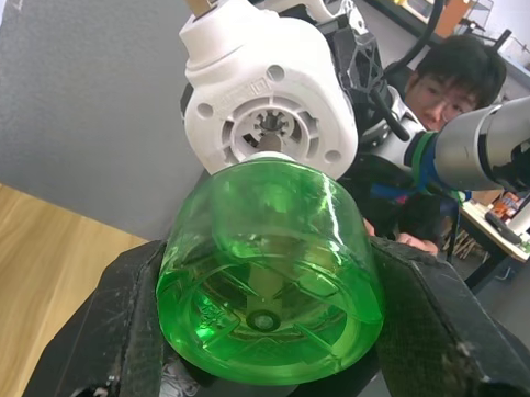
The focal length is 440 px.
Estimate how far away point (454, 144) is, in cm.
33.2
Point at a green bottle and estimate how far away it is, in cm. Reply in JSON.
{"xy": [269, 290], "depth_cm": 8.5}
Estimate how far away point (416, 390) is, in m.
0.071
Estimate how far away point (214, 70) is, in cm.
13.0
